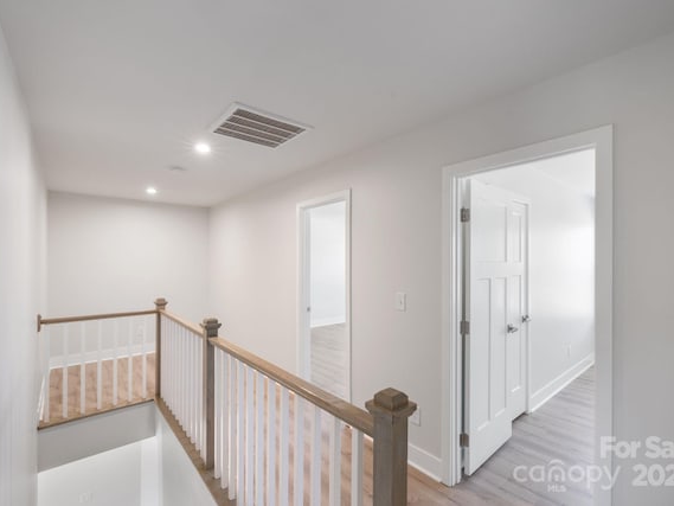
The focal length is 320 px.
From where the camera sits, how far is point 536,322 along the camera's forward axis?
3.16 meters

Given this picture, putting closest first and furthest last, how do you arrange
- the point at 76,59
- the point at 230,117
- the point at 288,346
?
1. the point at 76,59
2. the point at 230,117
3. the point at 288,346

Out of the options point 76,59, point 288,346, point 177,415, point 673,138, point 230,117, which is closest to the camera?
point 673,138

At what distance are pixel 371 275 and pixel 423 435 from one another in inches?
47.4

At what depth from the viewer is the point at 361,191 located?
2717 mm

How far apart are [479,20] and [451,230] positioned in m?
1.13

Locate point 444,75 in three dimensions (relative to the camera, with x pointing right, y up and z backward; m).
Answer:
(0.55, 0.91, -1.63)

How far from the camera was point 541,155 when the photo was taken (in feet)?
5.49

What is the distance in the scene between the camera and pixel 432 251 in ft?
7.14

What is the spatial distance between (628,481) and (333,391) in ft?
8.90

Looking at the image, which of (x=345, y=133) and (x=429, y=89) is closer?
(x=429, y=89)

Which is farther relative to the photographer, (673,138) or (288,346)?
(288,346)

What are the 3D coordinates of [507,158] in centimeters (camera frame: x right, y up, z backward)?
(97, 54, -181)

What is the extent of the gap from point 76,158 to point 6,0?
217cm

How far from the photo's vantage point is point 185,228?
5.41 meters

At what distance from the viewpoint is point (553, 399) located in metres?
3.35

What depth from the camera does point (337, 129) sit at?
7.66 ft

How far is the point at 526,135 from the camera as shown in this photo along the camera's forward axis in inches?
68.5

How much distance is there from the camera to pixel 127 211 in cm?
492

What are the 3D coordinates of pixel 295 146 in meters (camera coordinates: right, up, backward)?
(-0.34, 0.88, -2.67)

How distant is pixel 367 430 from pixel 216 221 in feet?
16.3

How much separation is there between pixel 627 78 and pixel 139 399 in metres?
4.47

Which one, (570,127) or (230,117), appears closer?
(570,127)
